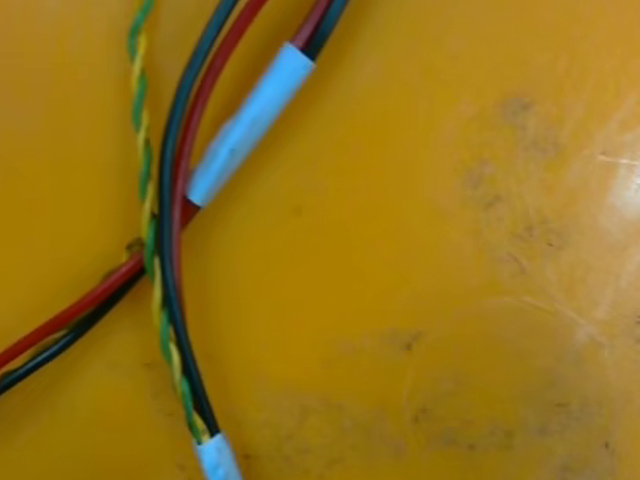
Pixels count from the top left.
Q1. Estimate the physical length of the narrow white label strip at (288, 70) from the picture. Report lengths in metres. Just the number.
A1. 0.02

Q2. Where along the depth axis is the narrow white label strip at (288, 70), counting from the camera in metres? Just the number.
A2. 0.08

